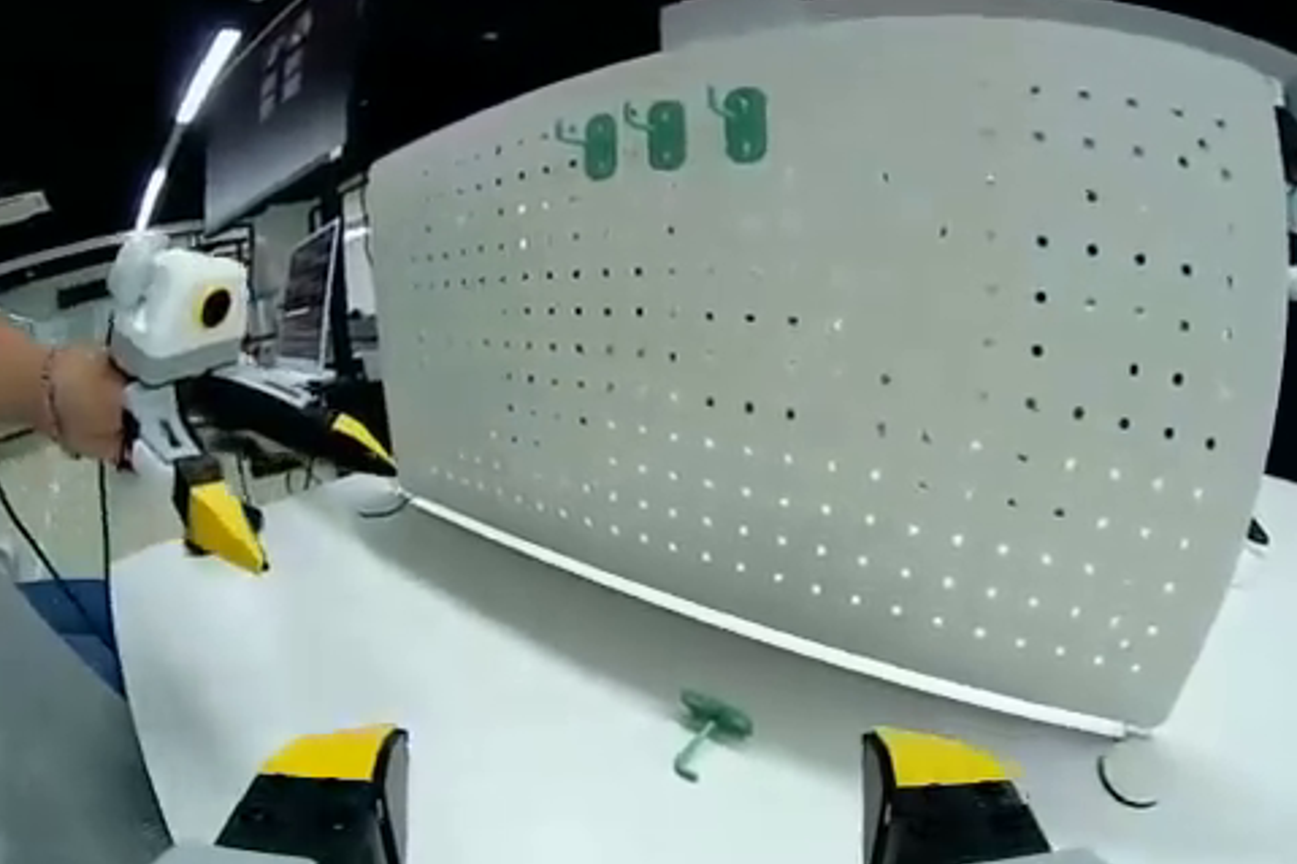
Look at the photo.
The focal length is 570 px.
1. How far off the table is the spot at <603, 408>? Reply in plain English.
It's 5.5 inches up.
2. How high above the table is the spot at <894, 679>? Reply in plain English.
Its height is 0.0 inches.
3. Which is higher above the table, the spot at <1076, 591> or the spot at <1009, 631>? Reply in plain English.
The spot at <1076, 591> is higher.
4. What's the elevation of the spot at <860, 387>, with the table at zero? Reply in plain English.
Its height is 6.8 inches.
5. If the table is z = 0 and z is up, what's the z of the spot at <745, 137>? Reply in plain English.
Its height is 12.2 inches.
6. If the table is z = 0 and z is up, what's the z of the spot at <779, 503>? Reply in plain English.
Its height is 3.9 inches.
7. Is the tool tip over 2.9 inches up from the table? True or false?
True.
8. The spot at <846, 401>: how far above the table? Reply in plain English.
Its height is 6.5 inches.
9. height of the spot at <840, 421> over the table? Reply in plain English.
Its height is 6.1 inches.
